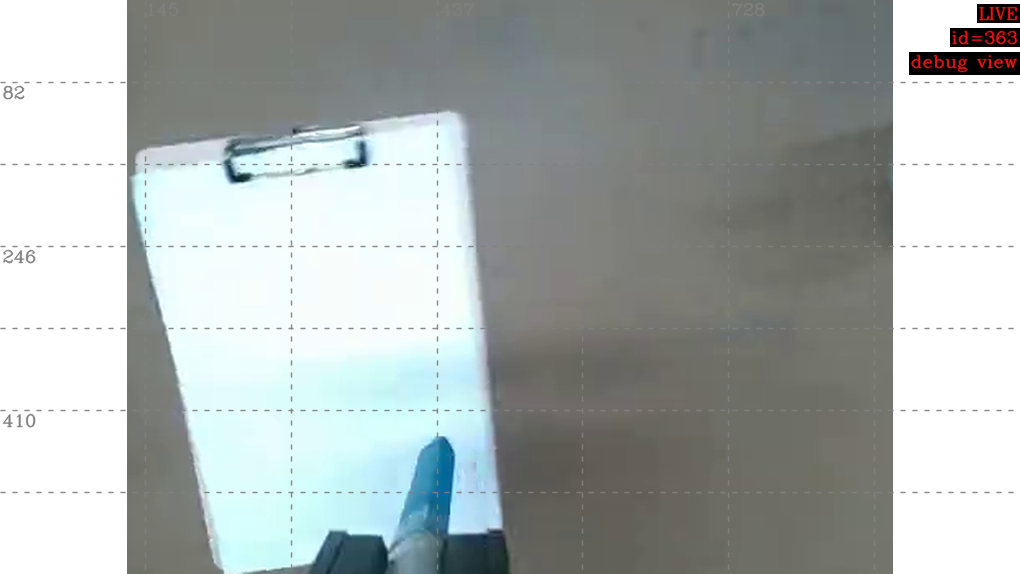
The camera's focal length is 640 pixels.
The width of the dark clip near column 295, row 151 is 2.5 centimeters.
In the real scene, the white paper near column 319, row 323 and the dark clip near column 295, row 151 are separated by 11.5 centimeters, point to point.
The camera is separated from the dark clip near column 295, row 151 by 41.4 centimeters.
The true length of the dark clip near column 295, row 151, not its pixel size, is 9.7 centimeters.
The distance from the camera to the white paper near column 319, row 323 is 44.0 centimeters.
